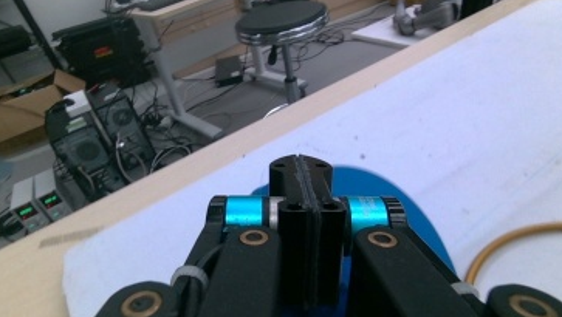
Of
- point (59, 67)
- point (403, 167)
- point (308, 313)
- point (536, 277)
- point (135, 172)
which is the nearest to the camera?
point (308, 313)

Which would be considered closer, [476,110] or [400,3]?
[476,110]

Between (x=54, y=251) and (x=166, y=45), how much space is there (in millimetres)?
1546

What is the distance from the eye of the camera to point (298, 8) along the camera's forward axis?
116.3cm

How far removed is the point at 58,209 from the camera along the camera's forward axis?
1.312 metres

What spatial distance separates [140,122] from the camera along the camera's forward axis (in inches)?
59.58

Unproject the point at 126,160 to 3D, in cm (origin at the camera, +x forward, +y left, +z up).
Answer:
(151.3, 71.4, -0.7)

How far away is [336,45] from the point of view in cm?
240.3

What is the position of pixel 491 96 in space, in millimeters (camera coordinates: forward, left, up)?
(371, -225, 66)

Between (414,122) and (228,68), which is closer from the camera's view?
(414,122)

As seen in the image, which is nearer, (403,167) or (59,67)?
(403,167)

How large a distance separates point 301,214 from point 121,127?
156.9 cm

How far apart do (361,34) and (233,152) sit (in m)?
2.280

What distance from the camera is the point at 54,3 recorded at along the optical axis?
2313mm

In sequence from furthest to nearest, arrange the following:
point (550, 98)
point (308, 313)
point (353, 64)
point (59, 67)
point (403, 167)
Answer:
point (59, 67), point (353, 64), point (550, 98), point (403, 167), point (308, 313)

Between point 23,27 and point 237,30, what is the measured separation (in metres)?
2.092

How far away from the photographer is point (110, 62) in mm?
2383

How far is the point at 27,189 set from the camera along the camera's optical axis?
1319mm

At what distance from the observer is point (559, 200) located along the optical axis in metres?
0.247

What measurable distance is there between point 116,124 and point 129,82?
120.6cm

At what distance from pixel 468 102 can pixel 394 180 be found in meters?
0.152

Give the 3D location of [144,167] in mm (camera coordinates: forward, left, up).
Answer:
(1519, 629, -43)

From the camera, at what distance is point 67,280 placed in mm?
263
